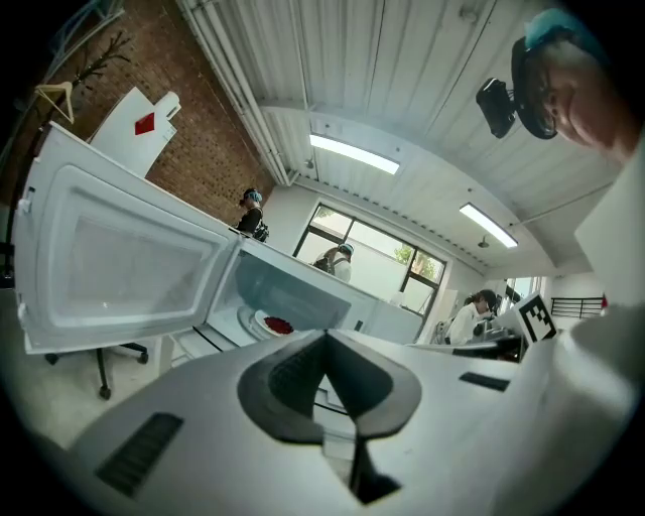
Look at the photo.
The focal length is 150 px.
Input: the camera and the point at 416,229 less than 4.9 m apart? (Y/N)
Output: Y
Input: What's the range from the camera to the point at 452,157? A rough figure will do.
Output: 1.2 m
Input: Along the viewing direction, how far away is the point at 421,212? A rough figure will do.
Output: 2.4 m
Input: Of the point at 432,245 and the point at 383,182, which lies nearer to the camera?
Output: the point at 383,182
